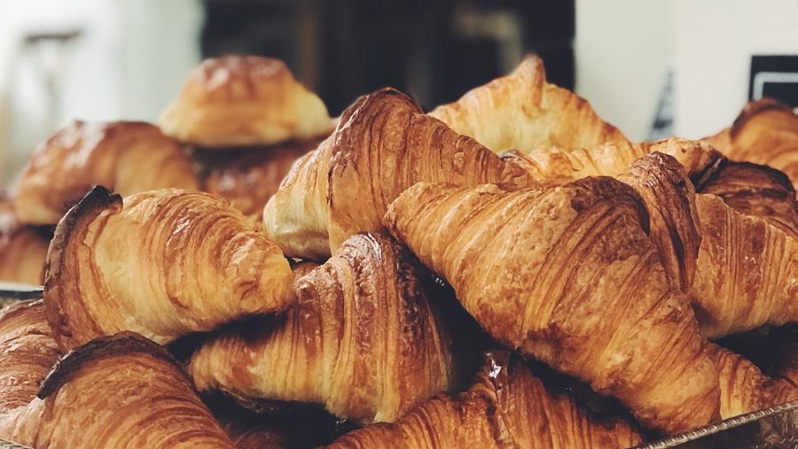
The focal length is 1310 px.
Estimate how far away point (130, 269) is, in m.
0.519
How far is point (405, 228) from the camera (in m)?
0.524
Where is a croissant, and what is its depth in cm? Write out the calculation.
Pixel: (566, 295)
Edge pixels: (419, 183), (717, 393)
Size in the image = √((717 − 419)² + (393 − 183)²) = 365 px
Actual size ≈ 13.5 cm
Distance = focal length × actual size ÷ size in the image = 1310 × 13.5 ÷ 365 = 48.5 cm
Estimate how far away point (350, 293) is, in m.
0.517
